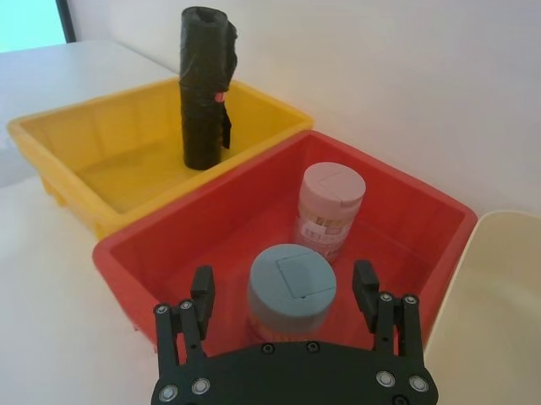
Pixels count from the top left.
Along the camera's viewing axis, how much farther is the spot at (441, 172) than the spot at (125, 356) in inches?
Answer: Around 5.9 inches, I think.
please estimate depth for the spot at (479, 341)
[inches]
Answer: Around 10.4 inches.
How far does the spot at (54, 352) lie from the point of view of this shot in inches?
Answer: 8.7 inches.
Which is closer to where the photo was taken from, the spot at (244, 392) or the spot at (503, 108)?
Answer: Going with the spot at (244, 392).
